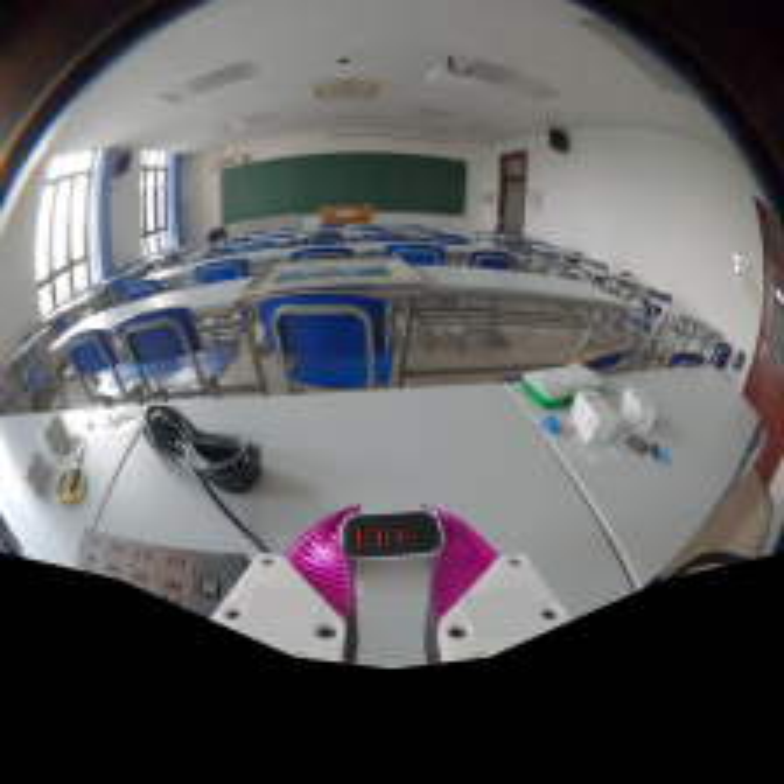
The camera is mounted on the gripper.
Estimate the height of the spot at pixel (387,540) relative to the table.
15.6cm
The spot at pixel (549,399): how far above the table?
1.6cm
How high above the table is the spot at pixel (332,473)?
0.0cm
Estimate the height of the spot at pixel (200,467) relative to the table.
3.8cm
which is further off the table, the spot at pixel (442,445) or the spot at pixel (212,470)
the spot at pixel (212,470)
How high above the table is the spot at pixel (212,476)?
3.2cm
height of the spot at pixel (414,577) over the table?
14.1cm
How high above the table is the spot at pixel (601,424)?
3.3cm
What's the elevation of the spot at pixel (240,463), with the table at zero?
4.0cm
